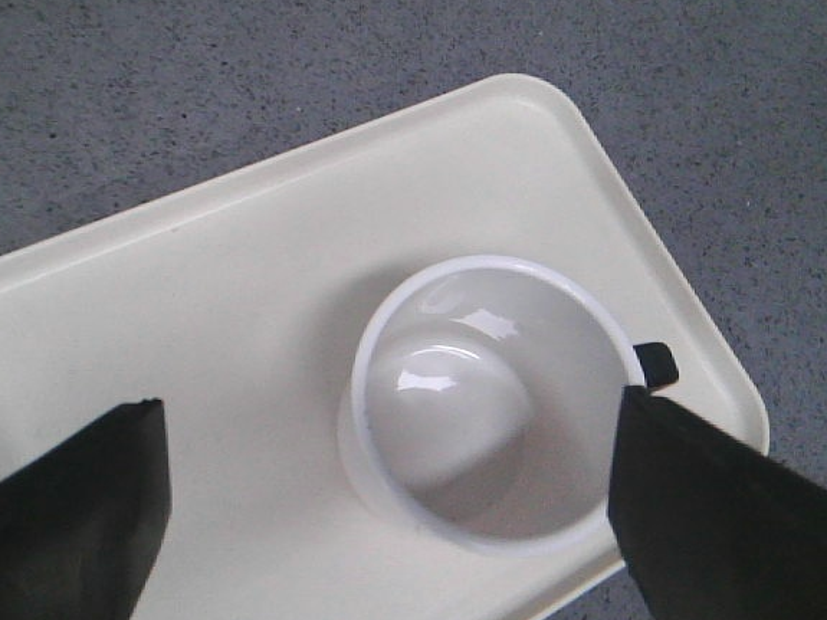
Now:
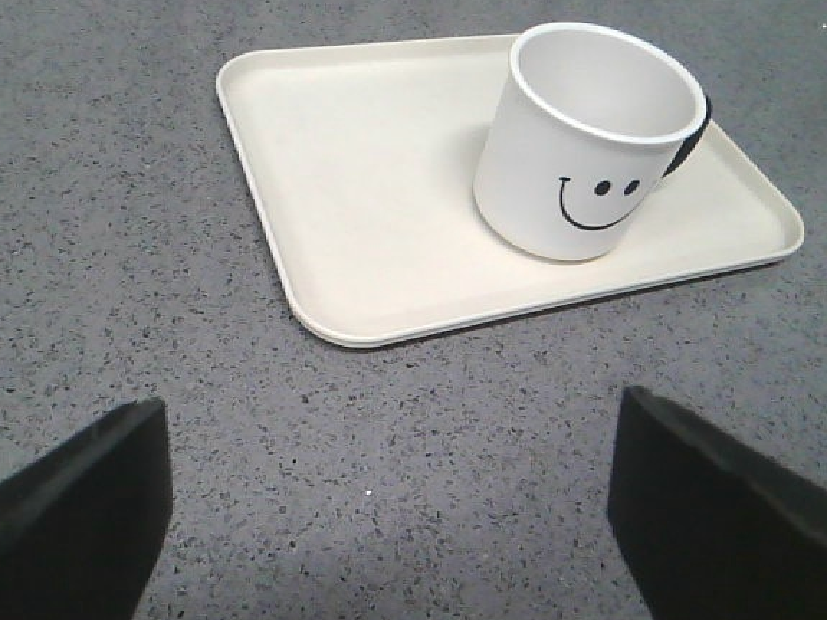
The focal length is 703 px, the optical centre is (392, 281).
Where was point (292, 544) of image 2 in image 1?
out of view
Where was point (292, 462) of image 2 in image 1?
out of view
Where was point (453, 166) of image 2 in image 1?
[305, 417]
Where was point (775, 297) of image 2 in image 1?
hidden
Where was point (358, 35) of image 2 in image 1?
[149, 153]
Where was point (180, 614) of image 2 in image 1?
out of view
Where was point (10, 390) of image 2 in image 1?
out of view
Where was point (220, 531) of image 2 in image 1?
out of view
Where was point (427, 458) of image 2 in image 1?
out of view
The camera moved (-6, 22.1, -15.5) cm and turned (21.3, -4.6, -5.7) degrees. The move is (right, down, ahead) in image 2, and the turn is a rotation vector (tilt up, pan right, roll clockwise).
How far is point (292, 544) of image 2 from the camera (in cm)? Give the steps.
Same point in image 1: out of view, so can't triangulate
Depth by eye ~ 26.1 cm
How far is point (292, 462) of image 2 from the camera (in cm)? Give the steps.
Same point in image 1: out of view, so can't triangulate
Depth by eye ~ 28.1 cm
